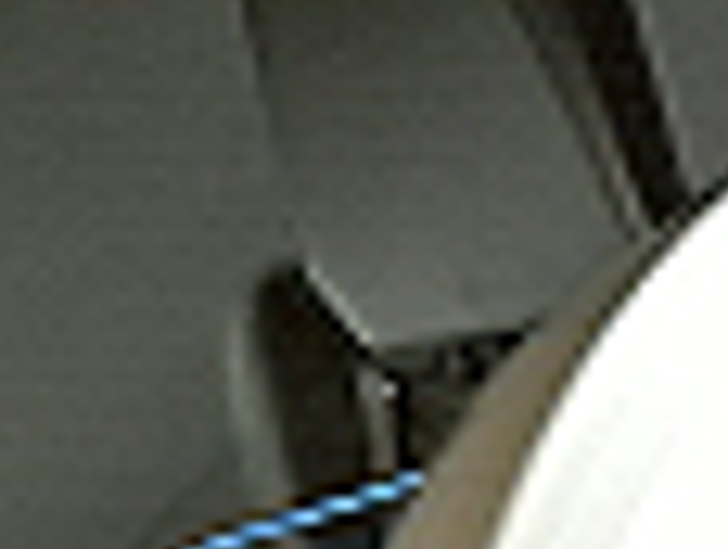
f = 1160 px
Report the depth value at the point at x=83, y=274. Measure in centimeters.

About 44.0 cm.

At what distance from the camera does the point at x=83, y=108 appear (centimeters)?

About 45.1 cm.

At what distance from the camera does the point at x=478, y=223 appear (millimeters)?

Somewhere near 539 mm.

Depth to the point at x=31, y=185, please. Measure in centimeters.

I'd estimate 43.9 cm.

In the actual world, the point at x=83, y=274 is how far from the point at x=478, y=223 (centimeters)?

Just about 18.8 cm.

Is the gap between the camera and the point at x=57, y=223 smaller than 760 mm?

yes

